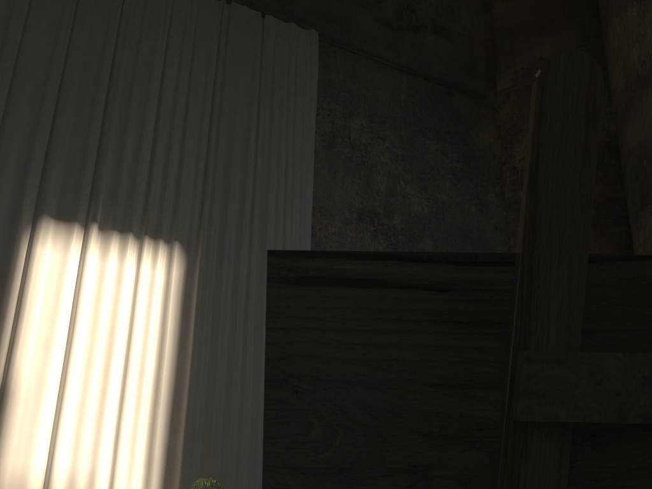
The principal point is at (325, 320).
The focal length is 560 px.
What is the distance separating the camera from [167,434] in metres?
6.78

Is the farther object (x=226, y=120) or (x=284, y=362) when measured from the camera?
(x=226, y=120)

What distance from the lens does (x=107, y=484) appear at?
6.38m

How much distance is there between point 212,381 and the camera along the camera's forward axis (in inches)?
280

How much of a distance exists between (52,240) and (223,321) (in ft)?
7.46

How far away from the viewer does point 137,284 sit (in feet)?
23.1

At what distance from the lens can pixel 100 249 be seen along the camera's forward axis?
23.0ft

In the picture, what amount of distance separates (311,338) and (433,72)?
11345 mm

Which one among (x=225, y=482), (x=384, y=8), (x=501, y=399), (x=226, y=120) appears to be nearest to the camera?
(x=501, y=399)

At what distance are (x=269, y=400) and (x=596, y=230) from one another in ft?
34.3

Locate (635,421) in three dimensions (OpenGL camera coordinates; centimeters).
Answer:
(21, -7, -37)

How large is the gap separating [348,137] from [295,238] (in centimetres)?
229

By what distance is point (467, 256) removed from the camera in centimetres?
40

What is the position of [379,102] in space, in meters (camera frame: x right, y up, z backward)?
(0.94, 3.80, -9.78)

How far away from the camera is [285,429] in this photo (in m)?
0.41

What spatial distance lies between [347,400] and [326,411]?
2 centimetres

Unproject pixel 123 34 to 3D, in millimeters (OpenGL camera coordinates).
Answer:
(-2833, 4009, -7840)

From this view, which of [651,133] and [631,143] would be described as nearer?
[651,133]

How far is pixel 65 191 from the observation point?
698 centimetres

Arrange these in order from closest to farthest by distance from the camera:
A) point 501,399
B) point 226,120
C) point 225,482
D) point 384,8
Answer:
1. point 501,399
2. point 225,482
3. point 226,120
4. point 384,8

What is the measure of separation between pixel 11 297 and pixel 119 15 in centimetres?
436

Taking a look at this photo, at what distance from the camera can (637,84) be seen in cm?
816
